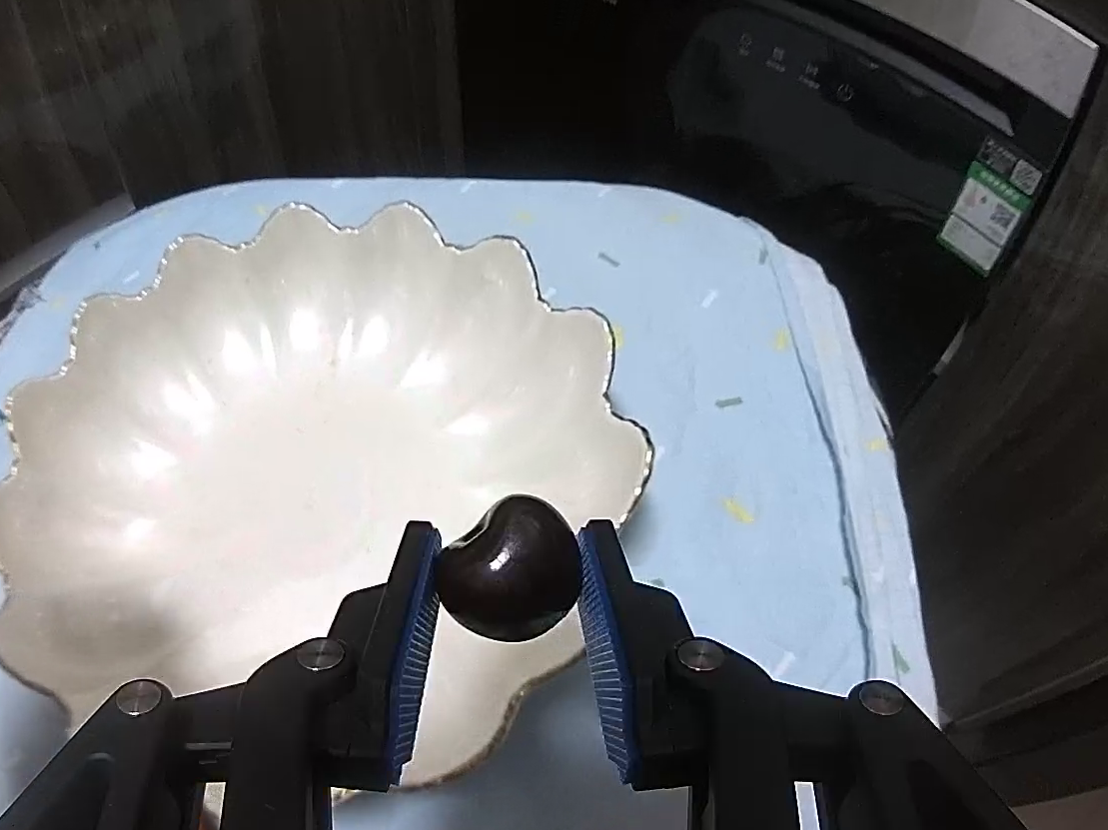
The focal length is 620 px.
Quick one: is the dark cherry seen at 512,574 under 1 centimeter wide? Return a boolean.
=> False
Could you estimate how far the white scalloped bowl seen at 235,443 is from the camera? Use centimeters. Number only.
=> 28.6
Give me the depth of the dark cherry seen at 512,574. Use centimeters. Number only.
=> 10.7
